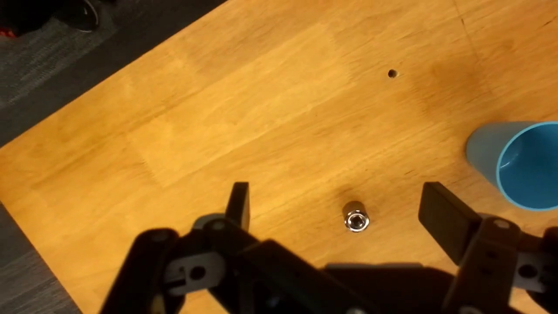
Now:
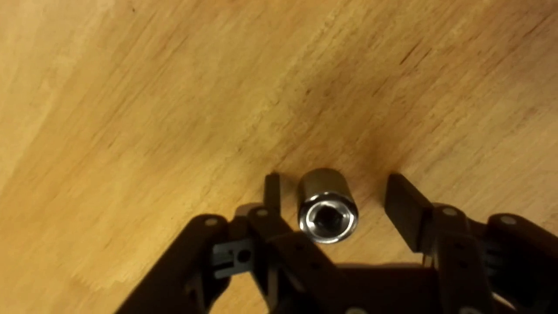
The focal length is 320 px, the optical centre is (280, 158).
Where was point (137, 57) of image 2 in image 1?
[313, 129]
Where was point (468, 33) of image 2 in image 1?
[439, 172]
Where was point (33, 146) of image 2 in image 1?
[249, 143]
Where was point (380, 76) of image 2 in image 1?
[401, 174]
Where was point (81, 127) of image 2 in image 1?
[274, 145]
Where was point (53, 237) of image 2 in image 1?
[232, 183]
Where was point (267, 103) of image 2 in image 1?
[354, 166]
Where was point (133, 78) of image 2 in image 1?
[307, 136]
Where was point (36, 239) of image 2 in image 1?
[223, 181]
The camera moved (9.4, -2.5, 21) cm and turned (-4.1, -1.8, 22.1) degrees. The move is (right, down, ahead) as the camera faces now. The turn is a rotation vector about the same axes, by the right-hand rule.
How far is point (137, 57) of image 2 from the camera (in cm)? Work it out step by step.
Same point in image 1: (313, 129)
Lens distortion: small
With the camera's turn undone = (313, 129) rotated by (4.1, 1.8, -22.1) degrees = (305, 94)
Disparity in x = 305 − 137 = 168 px
Pixels from centre = 305 − 280 = 25 px
Depth = (focal length × move right − pixels from centre × move ahead) / disparity = (320 × 9.4 − 25 × 21) / 168 = (3008 − 525) / 168 = 2483 / 168 = 14.8 cm
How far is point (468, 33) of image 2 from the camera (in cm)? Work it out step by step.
Same point in image 1: (439, 172)
Lens distortion: small
With the camera's turn undone = (439, 172) rotated by (4.1, 1.8, -22.1) degrees = (442, 86)
Disparity in y = 86 − 33 = 53 px
Pixels from centre = 86 − 158 = -72 px
Depth = (focal length × move down − pixels from centre × move ahead) / disparity = (320 × (-2.5) − (-72) × 21) / 53 = (-800 − (-1512)) / 53 = 712 / 53 = 13.4 cm
